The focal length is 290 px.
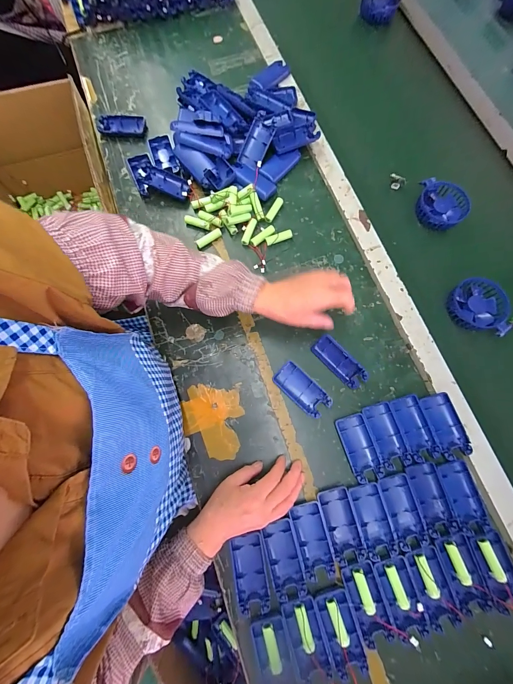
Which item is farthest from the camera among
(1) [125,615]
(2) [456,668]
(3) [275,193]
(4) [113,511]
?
(3) [275,193]

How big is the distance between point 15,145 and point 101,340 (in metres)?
0.667

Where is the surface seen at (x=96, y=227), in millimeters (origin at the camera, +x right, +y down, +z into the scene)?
(-178, -128, 319)

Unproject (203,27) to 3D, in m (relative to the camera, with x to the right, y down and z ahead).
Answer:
(-0.125, -0.738, 0.670)

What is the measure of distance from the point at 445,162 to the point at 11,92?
92.6 centimetres

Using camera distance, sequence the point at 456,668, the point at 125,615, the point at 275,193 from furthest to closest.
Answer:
1. the point at 275,193
2. the point at 456,668
3. the point at 125,615

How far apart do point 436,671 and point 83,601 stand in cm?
45.2

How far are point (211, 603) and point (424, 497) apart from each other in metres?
0.478

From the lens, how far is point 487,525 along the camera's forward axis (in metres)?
0.396

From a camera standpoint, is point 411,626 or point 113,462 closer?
point 113,462

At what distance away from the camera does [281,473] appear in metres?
0.406

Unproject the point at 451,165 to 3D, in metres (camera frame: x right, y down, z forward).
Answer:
(0.456, -0.414, 0.670)

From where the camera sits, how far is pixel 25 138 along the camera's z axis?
2.044 feet

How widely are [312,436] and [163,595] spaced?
27.0cm

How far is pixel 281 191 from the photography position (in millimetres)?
554

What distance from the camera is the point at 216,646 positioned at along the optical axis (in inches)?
22.16

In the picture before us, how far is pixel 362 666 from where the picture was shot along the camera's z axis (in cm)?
35.9

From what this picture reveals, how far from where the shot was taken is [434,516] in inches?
15.97

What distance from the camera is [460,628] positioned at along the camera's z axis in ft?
1.220

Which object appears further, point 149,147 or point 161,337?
point 149,147

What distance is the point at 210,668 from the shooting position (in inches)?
23.63

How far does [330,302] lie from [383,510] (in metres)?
0.308

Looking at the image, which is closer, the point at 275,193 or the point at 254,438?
the point at 254,438
